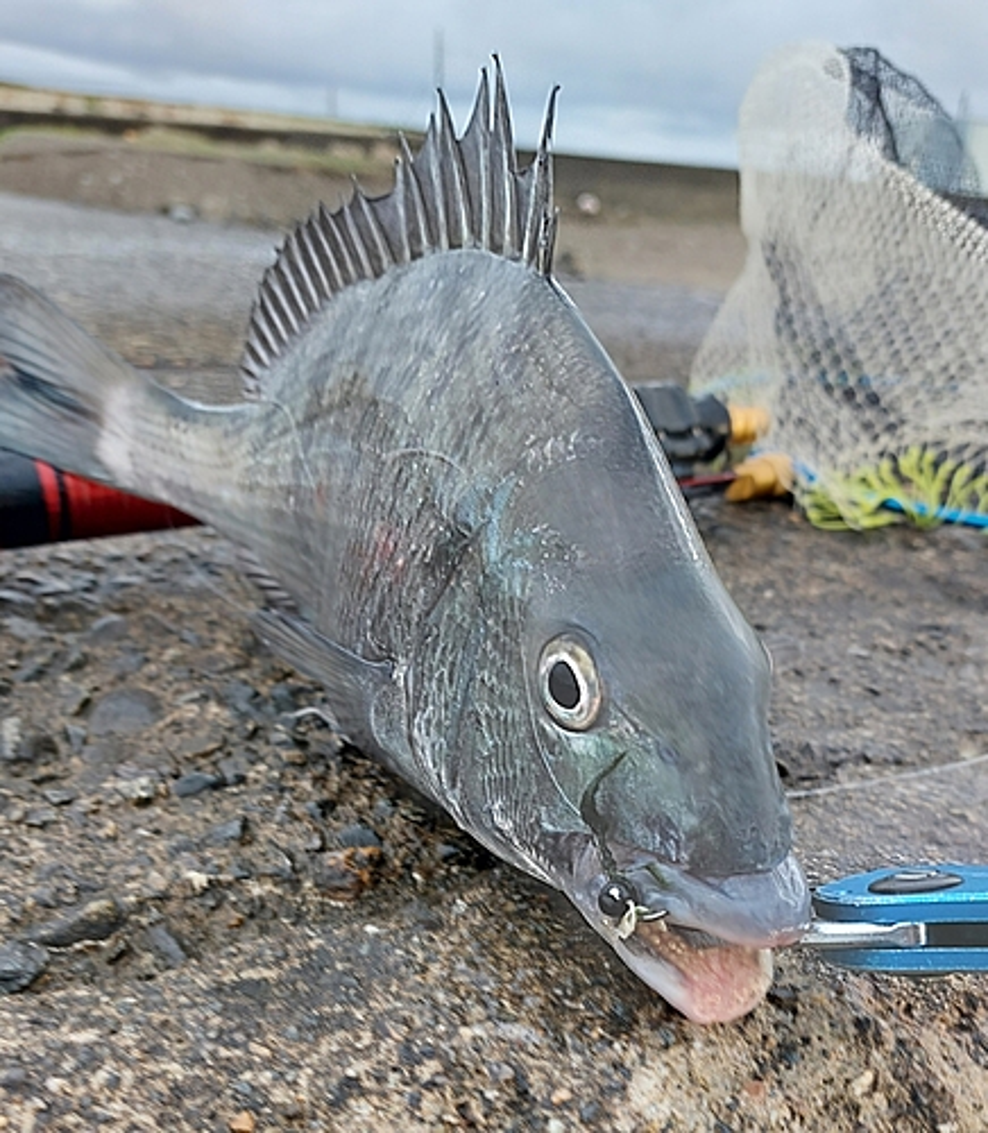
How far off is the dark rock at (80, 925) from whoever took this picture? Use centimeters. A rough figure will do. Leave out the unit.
48
